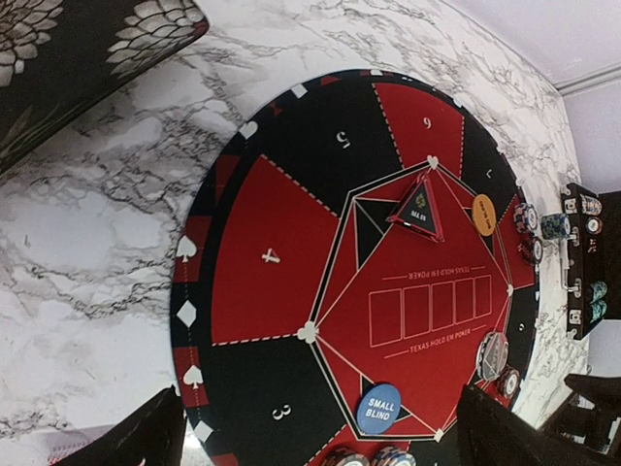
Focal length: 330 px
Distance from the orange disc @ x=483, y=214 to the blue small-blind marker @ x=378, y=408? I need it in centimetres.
24.2 cm
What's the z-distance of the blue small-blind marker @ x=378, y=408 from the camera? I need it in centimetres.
25.4 cm
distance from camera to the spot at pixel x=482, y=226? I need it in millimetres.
343 mm
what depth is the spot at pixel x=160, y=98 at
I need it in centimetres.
19.7 cm
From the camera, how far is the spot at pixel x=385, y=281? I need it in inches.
10.7 in
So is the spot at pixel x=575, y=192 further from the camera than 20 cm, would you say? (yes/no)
yes
